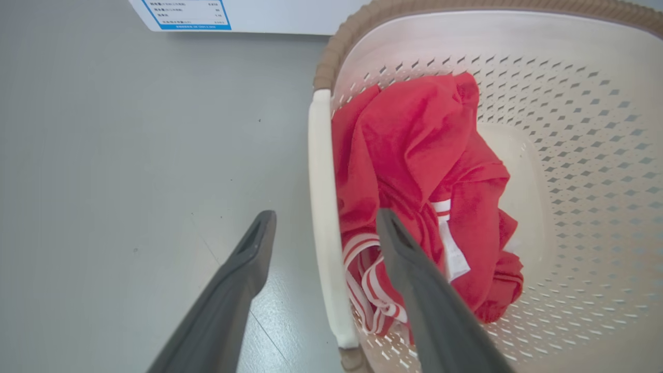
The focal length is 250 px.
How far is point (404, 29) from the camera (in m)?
0.15
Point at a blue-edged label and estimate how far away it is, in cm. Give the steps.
Position in the image: (180, 14)
Opposite edges: (151, 15), (226, 15)
Apparent span = 226 - 151 = 75 px
Real span ≈ 6.2 cm
Depth = focal length × real span / apparent span = 250 × 6.2 / 75 = 20.7 cm
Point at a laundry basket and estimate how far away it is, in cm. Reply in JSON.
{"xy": [562, 57], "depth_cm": 18.2}
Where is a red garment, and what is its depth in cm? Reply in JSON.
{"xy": [417, 165], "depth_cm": 16.4}
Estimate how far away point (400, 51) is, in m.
0.16
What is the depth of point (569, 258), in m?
0.23
